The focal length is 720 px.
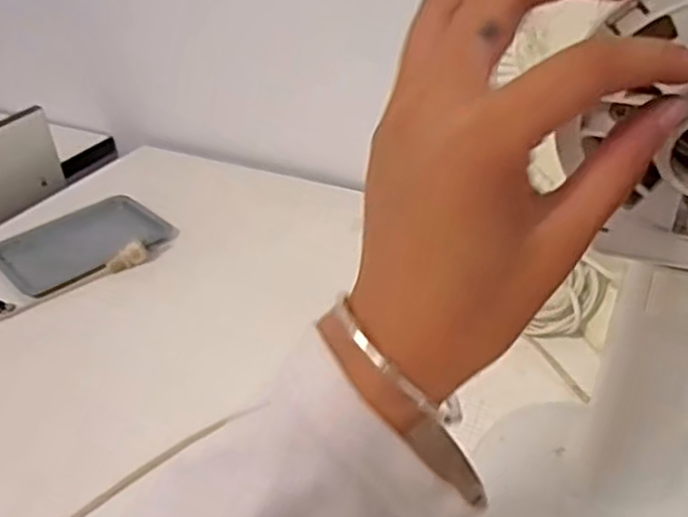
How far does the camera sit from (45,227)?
825mm

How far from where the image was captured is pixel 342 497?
22.5cm

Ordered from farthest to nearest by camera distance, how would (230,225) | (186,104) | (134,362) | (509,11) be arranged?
1. (186,104)
2. (230,225)
3. (134,362)
4. (509,11)

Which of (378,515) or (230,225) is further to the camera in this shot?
(230,225)

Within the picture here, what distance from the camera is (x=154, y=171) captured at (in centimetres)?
92.6

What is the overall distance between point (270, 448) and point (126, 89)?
930 mm

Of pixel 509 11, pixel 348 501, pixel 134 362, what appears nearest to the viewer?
pixel 509 11

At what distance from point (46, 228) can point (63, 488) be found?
12.51 inches

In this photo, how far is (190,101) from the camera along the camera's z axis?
44.23 inches

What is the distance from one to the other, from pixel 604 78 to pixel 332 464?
13.7 centimetres

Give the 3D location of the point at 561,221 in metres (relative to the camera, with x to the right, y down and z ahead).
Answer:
(0.063, -0.011, 0.208)

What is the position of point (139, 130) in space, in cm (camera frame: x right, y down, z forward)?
(-30.7, -19.2, 108.3)

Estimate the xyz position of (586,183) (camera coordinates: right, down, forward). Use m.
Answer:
(0.071, -0.022, 0.210)

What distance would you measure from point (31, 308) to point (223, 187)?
10.85 inches

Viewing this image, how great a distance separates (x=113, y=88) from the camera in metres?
1.04

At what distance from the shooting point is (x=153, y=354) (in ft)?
2.37

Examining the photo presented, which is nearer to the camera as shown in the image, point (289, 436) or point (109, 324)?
point (289, 436)

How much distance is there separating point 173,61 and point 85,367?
0.56 meters

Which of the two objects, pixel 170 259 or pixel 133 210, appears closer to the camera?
pixel 170 259

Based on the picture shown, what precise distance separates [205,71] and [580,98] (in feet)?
3.28

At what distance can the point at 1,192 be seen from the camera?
0.90 m

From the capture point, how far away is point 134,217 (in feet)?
2.72

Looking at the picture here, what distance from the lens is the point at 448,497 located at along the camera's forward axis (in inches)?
9.47
